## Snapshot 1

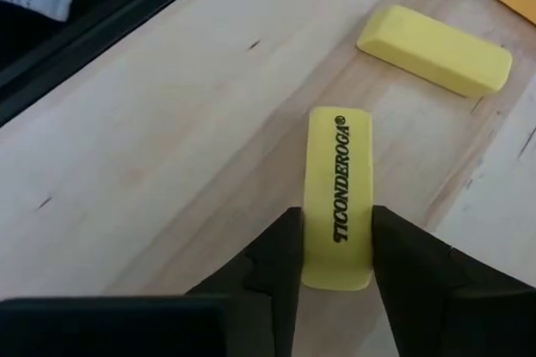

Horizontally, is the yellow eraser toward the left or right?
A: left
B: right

B

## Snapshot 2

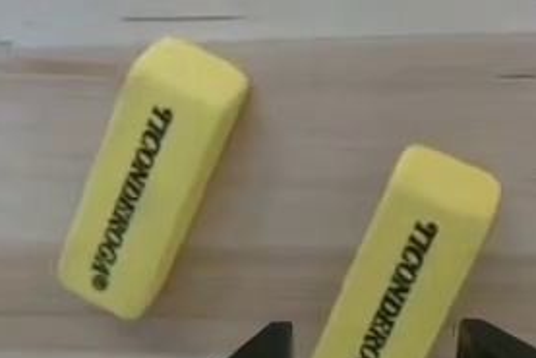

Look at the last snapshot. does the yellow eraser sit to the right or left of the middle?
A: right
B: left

B

